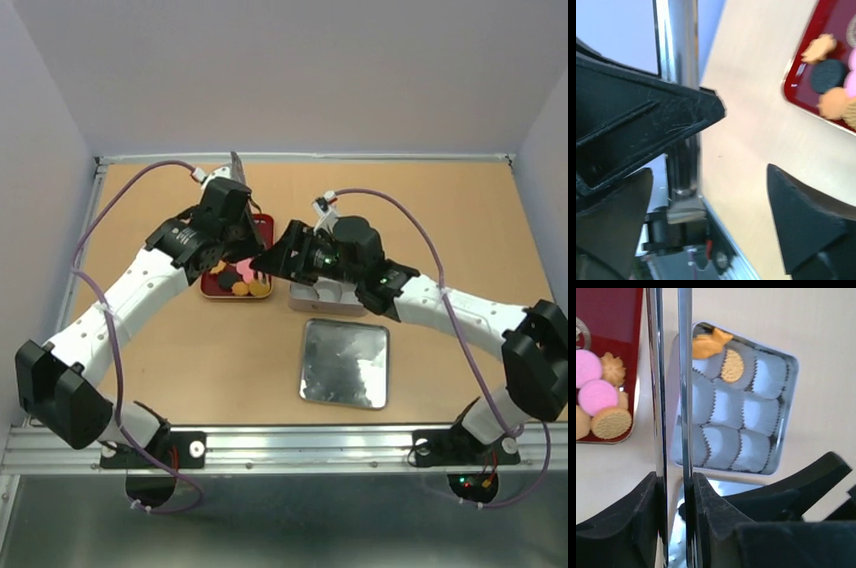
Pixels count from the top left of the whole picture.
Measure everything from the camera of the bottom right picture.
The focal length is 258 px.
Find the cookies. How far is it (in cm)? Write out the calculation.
Position in the image: (584, 393)
Endpoints: (579, 404), (615, 388)
Span in pixels = sqrt((615 - 579)^2 + (404 - 388)^2) = 39 px
Actual span ≈ 4.4 cm
Distance from the camera = focal length * actual span / span in pixels = 258 * 4.4 / 39 = 29.1 cm
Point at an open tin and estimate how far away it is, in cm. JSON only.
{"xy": [780, 429], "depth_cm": 39.7}
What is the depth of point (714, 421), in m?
0.374
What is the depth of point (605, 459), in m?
0.337
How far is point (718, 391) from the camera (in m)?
0.380
